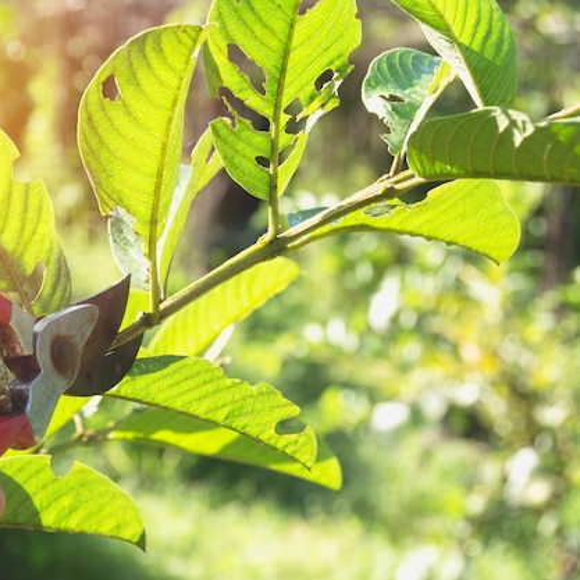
Q1. Determine the physical width of the green leaf at <139, 128>. I need it in centimetres.
A1. 4.8 cm

Q2. Determine the physical width of the metal blade at <100, 344>. I need it in centimetres.
A2. 2.4 cm

Q3. Where along the depth axis is the green leaf at <139, 128>, counting from the camera in centimetres?
A3. 71.4 cm

Q4. Sanity check: how long is the metal blade at <100, 344> really in centimetres?
A4. 5.9 cm

